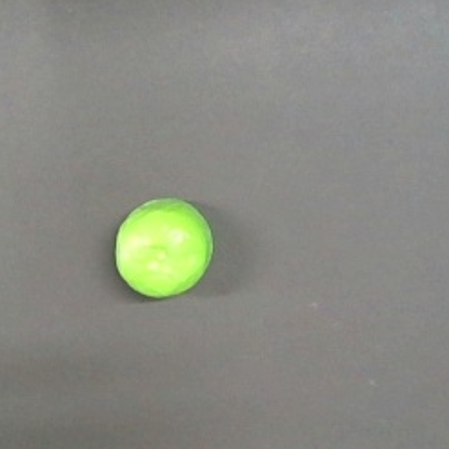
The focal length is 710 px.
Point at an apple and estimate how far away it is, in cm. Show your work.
Pixel: (164, 248)
Edges: (164, 199), (164, 299)
Apparent size = 299 − 199 = 100 px
Physical size ≈ 7.5 cm
Distance from the camera = focal length × physical size ÷ apparent size = 710 × 7.5 ÷ 100 = 53.2 cm
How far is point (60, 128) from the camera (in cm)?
57.2
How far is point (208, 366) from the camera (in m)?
0.613
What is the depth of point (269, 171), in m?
0.574
